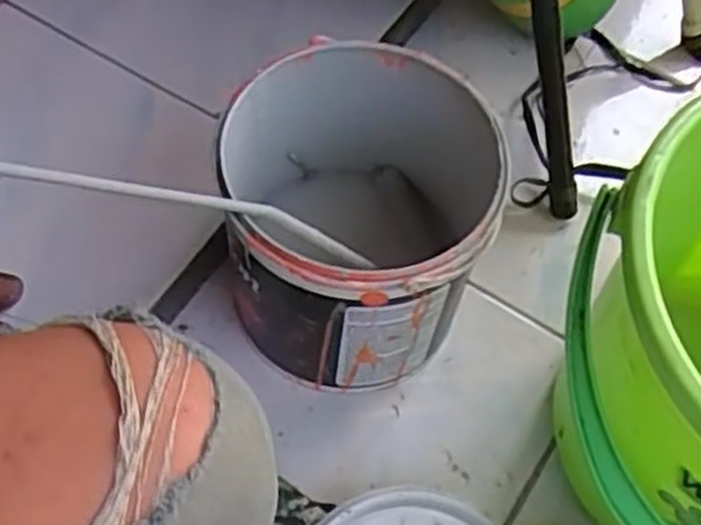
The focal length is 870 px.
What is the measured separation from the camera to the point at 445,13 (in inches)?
34.55

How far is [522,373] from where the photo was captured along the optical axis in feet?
2.21

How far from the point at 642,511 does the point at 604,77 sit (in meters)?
0.49

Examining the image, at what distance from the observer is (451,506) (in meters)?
0.59

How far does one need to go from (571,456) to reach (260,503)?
349 mm

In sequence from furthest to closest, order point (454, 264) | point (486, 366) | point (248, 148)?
point (486, 366) → point (248, 148) → point (454, 264)

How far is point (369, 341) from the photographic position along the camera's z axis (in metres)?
0.57

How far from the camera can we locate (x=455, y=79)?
583mm

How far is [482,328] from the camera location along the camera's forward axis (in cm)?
69.0

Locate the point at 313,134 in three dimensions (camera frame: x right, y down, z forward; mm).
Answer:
(-26, -93, 635)

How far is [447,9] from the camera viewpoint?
34.63 inches

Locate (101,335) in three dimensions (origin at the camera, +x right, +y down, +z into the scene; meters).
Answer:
(-0.092, 0.027, 0.320)

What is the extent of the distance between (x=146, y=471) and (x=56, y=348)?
0.06 m

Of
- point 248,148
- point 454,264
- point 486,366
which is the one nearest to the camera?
point 454,264

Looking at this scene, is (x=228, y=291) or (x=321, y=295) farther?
(x=228, y=291)

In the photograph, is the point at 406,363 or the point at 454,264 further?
the point at 406,363

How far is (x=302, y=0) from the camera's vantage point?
0.87 meters

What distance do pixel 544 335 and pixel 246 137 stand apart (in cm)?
28.6

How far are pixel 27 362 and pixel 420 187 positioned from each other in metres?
0.41

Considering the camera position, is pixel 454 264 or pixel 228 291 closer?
pixel 454 264

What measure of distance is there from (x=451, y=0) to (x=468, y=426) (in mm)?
455

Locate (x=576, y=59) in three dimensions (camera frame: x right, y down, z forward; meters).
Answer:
(0.220, -0.197, 0.854)

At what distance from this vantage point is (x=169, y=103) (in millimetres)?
738
